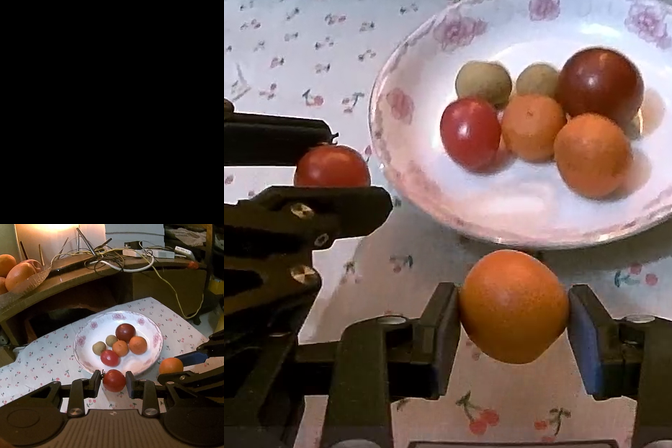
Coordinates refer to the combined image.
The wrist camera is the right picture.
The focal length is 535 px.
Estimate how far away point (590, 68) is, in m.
0.246
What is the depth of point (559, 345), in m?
0.208
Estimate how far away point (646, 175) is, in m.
0.247
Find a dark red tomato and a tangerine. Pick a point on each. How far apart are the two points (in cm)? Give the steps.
Dark red tomato: at (601, 87), depth ~ 24.2 cm
Tangerine: at (514, 306), depth ~ 13.0 cm
Gap in the image plane ~ 8.1 cm
Depth gap = 24.2 - 13.0 = 11.2 cm
Straight-line distance = sqrt(gap in the image plane**2 + depth gap**2) = sqrt(8.1**2 + 11.2**2) = 13.8 cm
